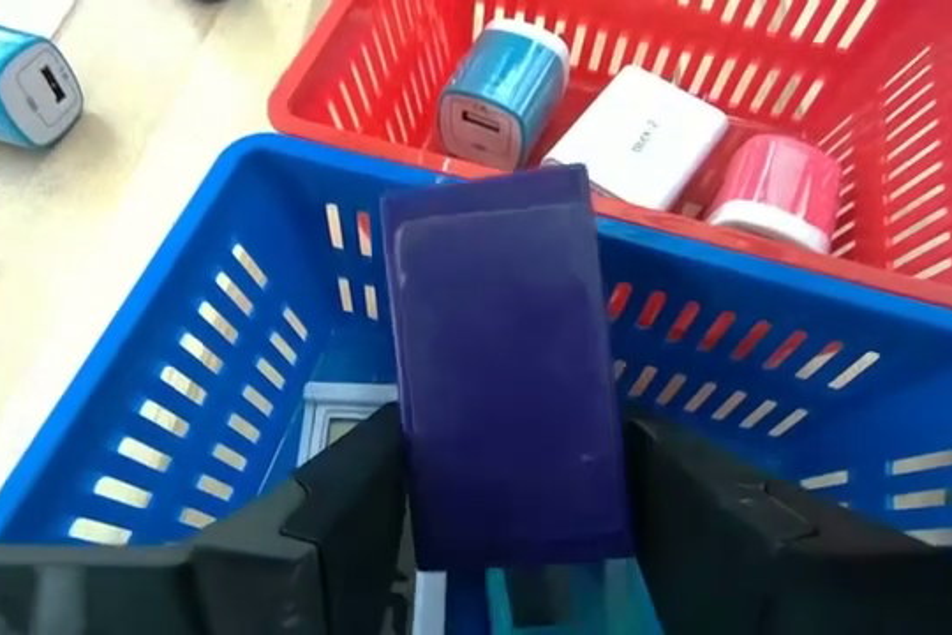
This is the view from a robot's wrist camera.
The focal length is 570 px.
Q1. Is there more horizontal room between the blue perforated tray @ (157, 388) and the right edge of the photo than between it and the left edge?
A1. yes

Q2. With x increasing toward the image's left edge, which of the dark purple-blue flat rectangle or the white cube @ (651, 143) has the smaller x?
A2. the white cube

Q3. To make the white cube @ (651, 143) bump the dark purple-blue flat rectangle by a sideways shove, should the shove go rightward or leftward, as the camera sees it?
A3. leftward

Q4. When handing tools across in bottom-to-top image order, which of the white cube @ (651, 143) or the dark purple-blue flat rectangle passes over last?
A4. the white cube

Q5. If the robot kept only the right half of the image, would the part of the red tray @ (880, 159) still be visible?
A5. yes

